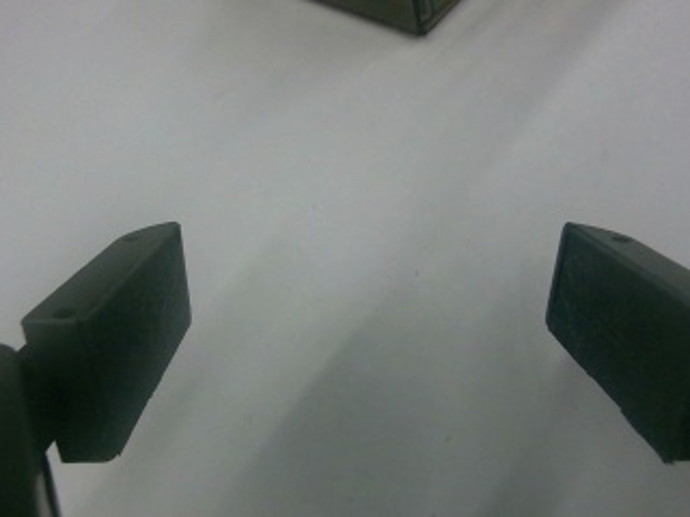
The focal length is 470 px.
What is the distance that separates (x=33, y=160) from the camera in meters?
0.200

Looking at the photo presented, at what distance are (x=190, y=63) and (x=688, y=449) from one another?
21.2 centimetres

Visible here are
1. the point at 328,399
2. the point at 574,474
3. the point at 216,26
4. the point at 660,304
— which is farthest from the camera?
the point at 216,26

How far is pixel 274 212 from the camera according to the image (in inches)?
5.90

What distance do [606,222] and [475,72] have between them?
0.223 feet

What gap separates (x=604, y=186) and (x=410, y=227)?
5.2cm

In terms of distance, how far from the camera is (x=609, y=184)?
0.407 feet

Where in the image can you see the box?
(406,11)

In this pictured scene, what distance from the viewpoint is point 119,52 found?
224 mm

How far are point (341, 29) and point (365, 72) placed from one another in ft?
0.098

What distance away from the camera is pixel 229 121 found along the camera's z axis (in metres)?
0.177

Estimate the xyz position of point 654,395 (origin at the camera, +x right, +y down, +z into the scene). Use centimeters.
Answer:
(4.8, 2.1, 7.4)

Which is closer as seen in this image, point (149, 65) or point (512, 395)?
point (512, 395)

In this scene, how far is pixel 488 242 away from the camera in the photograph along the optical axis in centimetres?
12.6

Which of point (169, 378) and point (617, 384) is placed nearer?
point (617, 384)

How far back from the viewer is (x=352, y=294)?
129 millimetres

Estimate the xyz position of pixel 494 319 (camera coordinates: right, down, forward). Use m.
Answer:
(0.037, 0.015, 0.115)

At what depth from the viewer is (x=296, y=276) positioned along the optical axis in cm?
13.6
